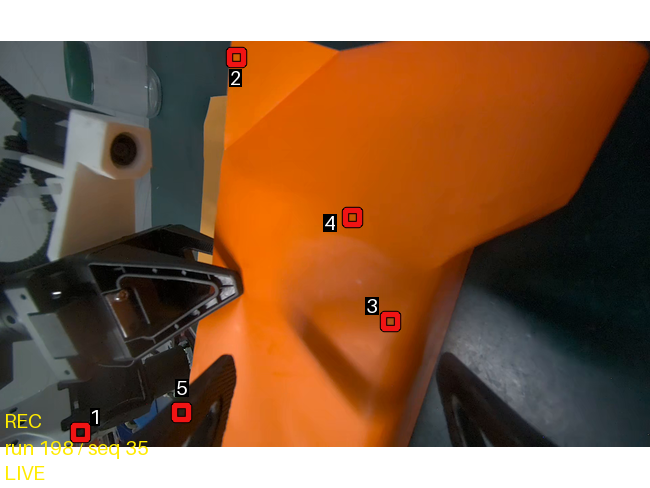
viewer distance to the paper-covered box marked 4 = 0.10 metres
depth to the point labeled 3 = 0.10 metres
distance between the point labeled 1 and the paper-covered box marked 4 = 0.42 metres
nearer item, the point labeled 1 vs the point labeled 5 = The point labeled 5
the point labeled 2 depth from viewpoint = 0.12 metres
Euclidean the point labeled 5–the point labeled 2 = 0.15 metres
